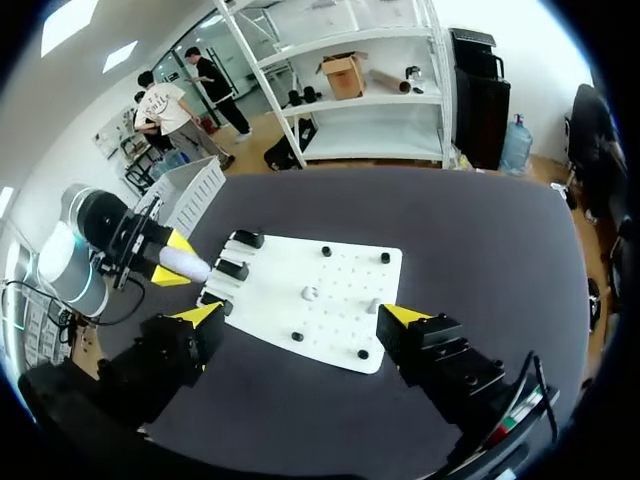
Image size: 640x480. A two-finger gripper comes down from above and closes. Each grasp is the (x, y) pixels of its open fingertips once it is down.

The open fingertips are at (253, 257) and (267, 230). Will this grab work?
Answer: Yes

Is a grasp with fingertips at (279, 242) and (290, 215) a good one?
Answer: No

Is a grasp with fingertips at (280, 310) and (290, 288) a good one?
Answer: No

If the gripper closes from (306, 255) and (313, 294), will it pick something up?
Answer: No

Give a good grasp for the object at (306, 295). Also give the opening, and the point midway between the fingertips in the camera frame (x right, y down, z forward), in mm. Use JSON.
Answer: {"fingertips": [[301, 301], [326, 297]], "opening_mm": 33, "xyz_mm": [7, 82, 252]}

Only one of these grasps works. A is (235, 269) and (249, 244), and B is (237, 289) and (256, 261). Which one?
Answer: B

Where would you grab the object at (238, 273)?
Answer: [[229, 286], [242, 260]]

